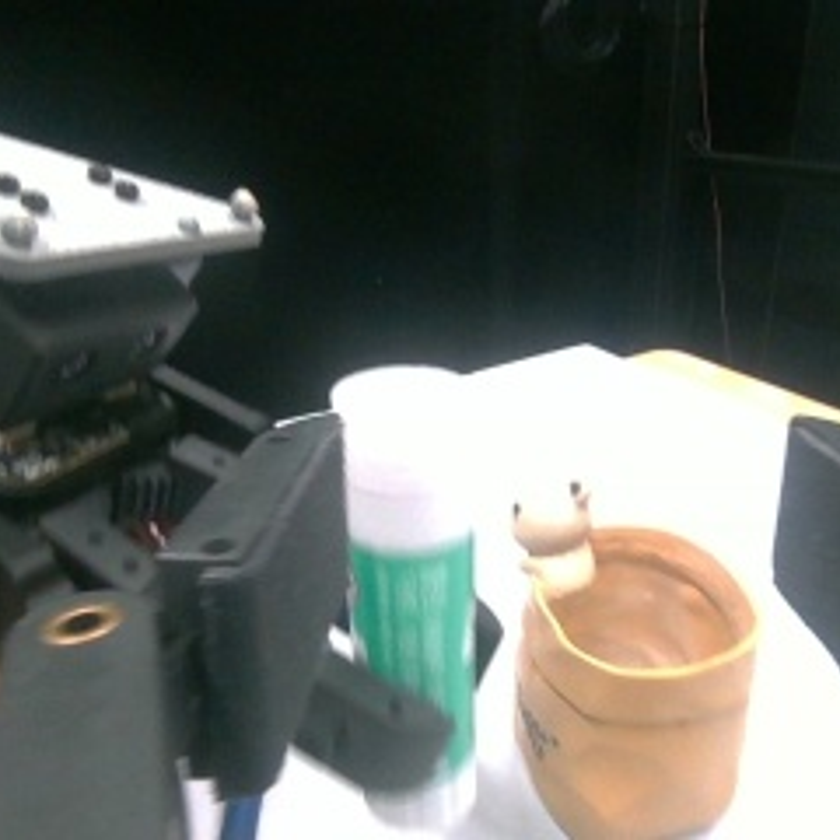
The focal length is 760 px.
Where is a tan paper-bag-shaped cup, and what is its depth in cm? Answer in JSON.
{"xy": [635, 645], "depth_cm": 26.7}
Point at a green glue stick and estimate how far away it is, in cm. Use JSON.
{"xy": [404, 474], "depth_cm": 13.4}
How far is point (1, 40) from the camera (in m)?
0.889
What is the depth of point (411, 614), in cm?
14.2
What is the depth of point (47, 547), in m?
0.141
